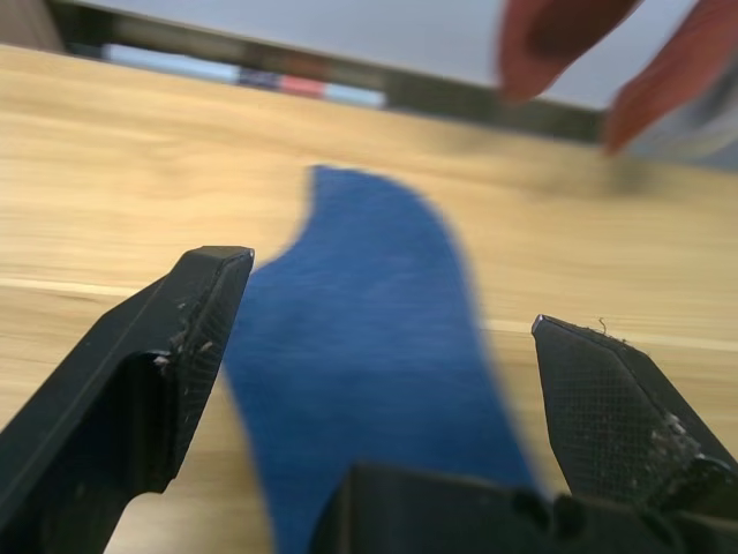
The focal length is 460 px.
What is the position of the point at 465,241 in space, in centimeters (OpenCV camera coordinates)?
(3.7, -1.2, 17.0)

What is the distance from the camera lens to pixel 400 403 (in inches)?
5.27

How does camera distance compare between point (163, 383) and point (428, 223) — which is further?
point (428, 223)

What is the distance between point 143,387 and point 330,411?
0.077 meters

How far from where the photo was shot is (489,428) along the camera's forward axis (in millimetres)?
133

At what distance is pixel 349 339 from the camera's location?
0.466 feet

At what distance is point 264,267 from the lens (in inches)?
6.41

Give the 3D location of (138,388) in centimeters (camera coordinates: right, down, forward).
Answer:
(-3.1, 1.5, 6.2)

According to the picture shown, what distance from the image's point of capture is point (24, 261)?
16.3 centimetres

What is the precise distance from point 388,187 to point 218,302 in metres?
0.116

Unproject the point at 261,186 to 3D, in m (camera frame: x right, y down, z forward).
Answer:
(-0.041, -0.035, 0.181)

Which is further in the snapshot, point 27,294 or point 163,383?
point 27,294

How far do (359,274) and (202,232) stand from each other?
2.50 inches

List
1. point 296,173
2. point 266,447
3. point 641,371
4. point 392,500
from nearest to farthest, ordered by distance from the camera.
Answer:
point 392,500 → point 641,371 → point 266,447 → point 296,173

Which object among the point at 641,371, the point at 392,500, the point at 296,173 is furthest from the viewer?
the point at 296,173

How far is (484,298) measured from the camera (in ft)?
0.522

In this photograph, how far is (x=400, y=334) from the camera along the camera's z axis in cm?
14.4

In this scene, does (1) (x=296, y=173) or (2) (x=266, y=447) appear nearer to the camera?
(2) (x=266, y=447)

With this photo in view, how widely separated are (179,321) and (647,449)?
0.234 ft

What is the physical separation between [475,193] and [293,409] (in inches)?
4.27

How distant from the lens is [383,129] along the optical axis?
199 millimetres

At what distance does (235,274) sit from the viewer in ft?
0.283
